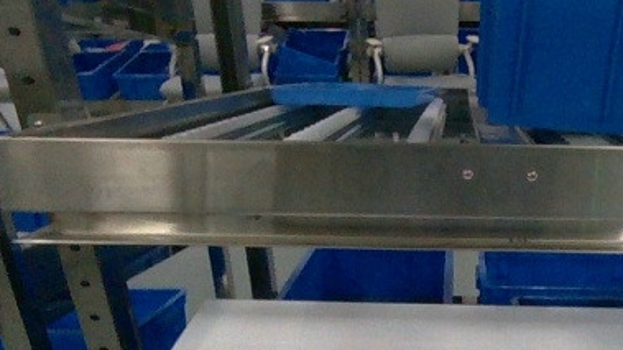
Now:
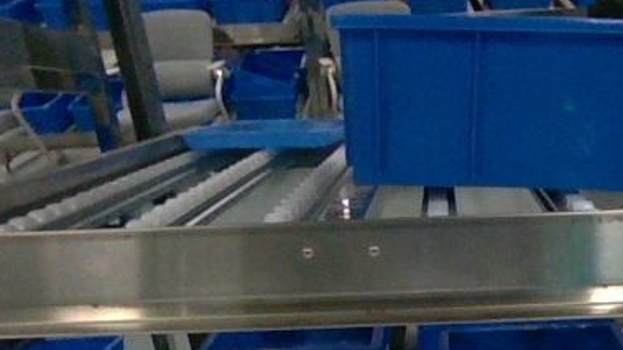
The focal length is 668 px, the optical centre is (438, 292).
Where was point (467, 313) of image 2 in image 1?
[612, 243]
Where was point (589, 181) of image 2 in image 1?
out of view
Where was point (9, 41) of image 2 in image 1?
out of view
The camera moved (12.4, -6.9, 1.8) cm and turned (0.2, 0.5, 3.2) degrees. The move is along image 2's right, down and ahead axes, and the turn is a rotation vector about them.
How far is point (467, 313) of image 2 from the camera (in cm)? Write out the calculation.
Match in image 1: (612, 243)
Lens distortion: small
Corrected for the turn = (612, 243) rotated by (-0.2, -0.5, -3.2) degrees = (603, 236)
Disparity in x = 603 - 467 = 136 px
Pixels from centre = 603 - 438 = 165 px
Depth = (focal length · move right - pixels from centre · move ahead) / disparity = (668 · 12.4 - 165 · 1.8) / 136 = (8283.2 - 297) / 136 = 7986.2 / 136 = 58.7 cm
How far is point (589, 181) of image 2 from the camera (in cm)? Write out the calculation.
Match in image 1: out of view, so can't triangulate
Depth ≈ 70.1 cm
